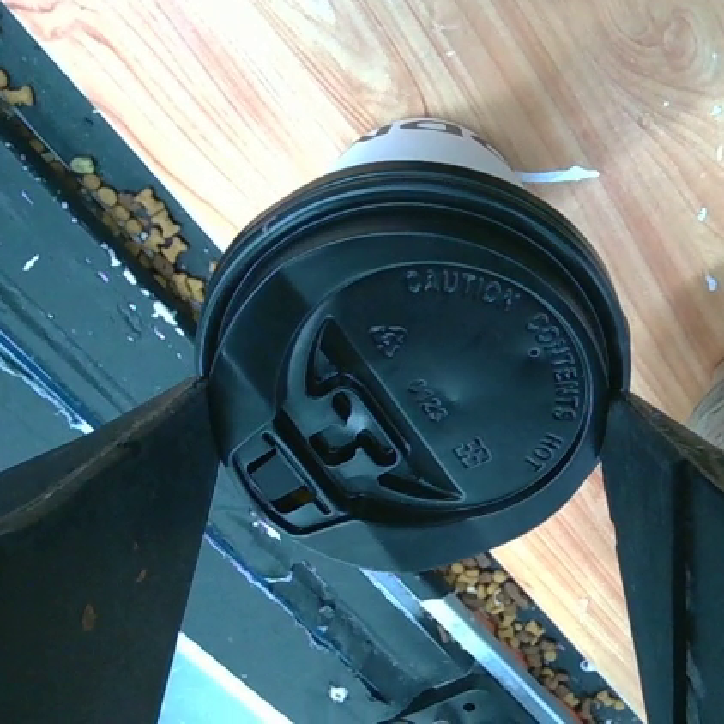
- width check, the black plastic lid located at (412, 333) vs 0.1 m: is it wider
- no
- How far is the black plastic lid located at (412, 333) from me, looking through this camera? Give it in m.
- 0.13 m
